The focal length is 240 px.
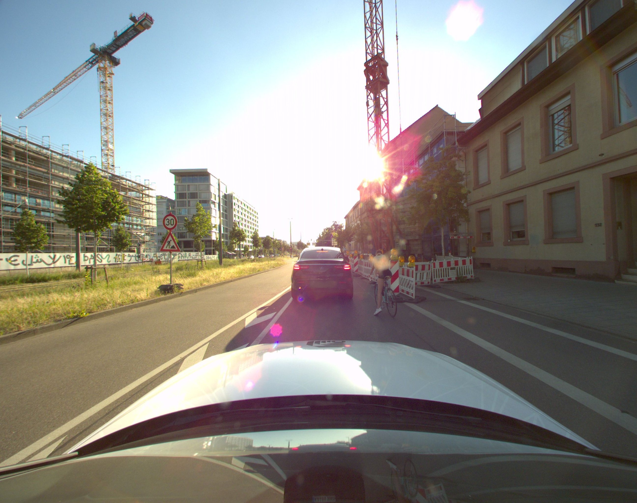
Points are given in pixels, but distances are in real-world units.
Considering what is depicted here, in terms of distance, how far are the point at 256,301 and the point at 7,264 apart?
1718 inches

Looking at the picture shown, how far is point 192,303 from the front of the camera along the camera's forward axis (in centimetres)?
725

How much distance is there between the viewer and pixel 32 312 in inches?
229

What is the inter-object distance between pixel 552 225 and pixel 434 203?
16.0 ft

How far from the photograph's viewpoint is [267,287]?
1040 centimetres

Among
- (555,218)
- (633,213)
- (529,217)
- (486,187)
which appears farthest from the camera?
(486,187)

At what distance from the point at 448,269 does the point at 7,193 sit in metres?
60.3

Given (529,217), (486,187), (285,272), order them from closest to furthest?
1. (529,217)
2. (486,187)
3. (285,272)

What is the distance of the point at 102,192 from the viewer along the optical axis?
11075 mm

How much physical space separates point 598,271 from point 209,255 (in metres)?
82.8

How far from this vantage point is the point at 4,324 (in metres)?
4.91

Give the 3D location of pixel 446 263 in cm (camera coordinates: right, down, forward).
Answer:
(545, 59, 1048)

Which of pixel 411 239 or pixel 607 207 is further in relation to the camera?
pixel 411 239

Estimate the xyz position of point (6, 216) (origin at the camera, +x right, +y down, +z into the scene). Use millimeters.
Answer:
(-44894, -4706, 33809)

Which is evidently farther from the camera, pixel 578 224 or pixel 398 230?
pixel 398 230

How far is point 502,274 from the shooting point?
11.9m

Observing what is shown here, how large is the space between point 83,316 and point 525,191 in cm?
1681

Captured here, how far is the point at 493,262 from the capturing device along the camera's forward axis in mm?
13597

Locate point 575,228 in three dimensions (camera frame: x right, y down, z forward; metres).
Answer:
(9.91, -0.86, 9.34)

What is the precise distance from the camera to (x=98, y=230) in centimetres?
1089

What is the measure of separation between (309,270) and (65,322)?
18.1 feet

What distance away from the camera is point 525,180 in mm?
11466
